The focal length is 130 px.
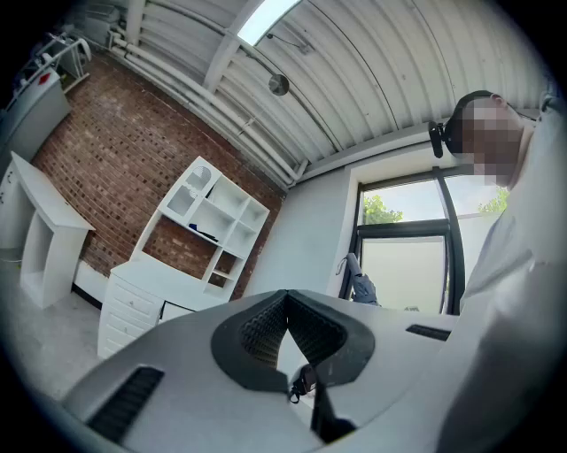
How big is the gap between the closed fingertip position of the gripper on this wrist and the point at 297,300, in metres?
0.019

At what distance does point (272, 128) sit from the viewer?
1.617 meters

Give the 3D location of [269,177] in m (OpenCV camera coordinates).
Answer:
(-0.227, -0.776, 2.051)

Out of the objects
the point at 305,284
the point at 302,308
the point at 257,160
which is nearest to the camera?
the point at 302,308

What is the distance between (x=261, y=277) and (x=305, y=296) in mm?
1598

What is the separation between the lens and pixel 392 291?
0.860 meters

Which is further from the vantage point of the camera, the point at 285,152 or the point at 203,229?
the point at 285,152

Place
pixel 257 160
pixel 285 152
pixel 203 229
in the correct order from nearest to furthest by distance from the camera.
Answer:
1. pixel 203 229
2. pixel 257 160
3. pixel 285 152

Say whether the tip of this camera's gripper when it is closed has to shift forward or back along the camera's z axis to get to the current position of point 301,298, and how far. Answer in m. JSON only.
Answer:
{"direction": "back", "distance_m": 0.019}

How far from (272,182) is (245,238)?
3.322 feet

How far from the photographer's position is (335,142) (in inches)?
58.40

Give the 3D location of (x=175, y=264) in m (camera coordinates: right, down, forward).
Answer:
(-1.141, 0.406, 1.155)

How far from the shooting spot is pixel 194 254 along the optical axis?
4.262 ft

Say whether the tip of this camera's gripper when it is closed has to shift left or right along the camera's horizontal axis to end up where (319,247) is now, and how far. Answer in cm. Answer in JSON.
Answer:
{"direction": "right", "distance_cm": 32.2}

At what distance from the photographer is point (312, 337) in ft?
0.240

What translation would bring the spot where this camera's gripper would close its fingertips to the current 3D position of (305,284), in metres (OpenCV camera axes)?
(0.176, 0.459, 0.987)

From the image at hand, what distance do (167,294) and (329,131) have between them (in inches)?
88.20

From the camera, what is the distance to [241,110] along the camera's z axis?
1427 mm

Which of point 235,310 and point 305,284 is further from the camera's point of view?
point 305,284

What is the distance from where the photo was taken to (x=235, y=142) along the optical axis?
162.3cm

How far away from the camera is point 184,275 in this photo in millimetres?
1141

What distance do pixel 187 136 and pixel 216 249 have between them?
1.433m

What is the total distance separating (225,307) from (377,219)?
160.2cm

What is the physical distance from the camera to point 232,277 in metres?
1.330

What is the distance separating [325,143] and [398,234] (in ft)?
4.601

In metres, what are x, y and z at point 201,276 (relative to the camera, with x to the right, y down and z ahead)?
(-0.934, 0.577, 1.321)

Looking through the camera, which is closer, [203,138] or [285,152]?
[203,138]
